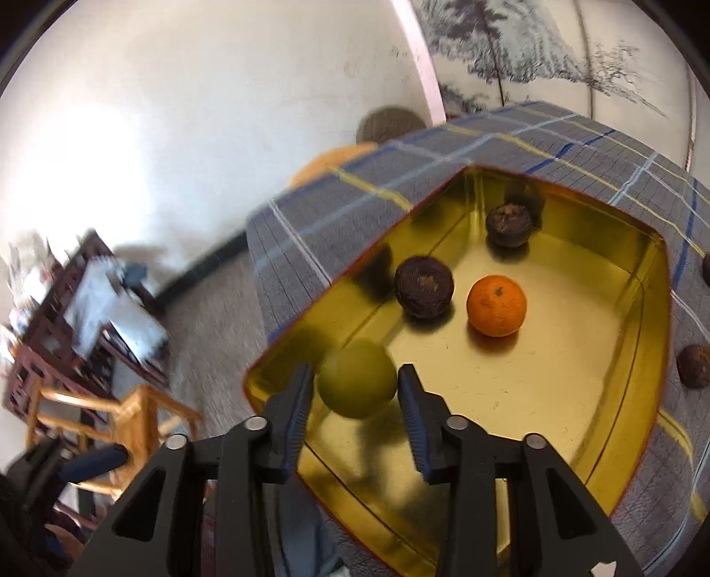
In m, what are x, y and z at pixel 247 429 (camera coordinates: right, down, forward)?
(-0.032, 0.039, 0.073)

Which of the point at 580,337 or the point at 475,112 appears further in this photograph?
the point at 475,112

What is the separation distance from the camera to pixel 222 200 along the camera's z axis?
136.9 centimetres

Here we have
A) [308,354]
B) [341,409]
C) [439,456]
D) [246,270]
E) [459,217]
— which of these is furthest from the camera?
[246,270]

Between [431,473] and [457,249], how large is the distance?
183 millimetres

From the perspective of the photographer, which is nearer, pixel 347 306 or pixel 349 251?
pixel 347 306

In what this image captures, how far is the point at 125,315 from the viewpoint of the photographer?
915 mm

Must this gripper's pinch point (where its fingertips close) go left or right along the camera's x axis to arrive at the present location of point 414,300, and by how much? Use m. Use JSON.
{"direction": "right", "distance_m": 0.036}

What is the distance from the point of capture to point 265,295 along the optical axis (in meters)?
0.251

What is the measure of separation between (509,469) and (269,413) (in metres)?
0.079

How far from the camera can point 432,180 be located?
281 mm

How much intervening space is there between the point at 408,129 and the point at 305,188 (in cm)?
135.8

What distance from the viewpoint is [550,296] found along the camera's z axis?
0.154 m

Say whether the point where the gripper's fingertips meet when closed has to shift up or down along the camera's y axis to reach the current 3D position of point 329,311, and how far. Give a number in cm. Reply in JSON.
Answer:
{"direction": "up", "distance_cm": 3.1}

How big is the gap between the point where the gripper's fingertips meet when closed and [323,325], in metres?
0.044

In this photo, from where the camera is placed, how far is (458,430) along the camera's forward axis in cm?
7.1

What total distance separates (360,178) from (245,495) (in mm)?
358

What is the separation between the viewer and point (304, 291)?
0.234 m

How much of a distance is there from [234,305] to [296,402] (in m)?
1.377

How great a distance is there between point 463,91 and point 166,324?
7.548 feet

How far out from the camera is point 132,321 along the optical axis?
0.941 m

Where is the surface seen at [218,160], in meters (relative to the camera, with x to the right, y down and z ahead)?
(-0.729, -0.768, 1.210)

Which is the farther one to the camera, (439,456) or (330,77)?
(330,77)

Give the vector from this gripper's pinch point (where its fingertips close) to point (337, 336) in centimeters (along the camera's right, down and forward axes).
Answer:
(-1.1, -1.4, 4.6)

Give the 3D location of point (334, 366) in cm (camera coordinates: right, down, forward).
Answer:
(-0.8, 2.6, 10.9)

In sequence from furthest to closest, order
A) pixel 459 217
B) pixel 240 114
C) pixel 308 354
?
pixel 240 114 → pixel 459 217 → pixel 308 354

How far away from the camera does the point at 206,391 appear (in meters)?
1.041
